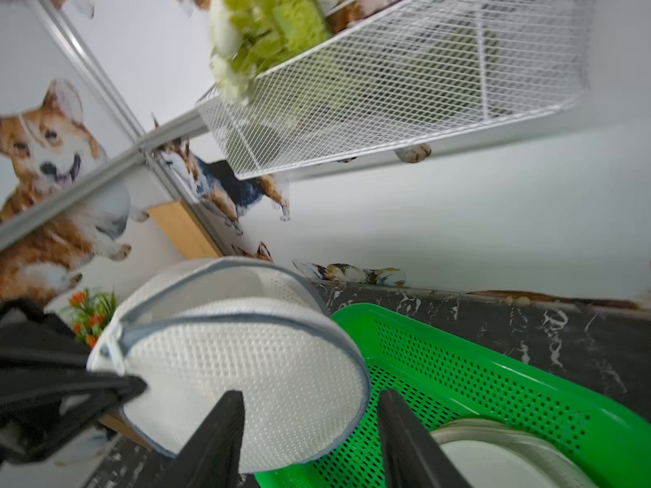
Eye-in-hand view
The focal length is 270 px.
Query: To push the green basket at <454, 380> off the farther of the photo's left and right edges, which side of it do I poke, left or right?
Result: Right
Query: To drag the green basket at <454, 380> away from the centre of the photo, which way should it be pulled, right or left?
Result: Right
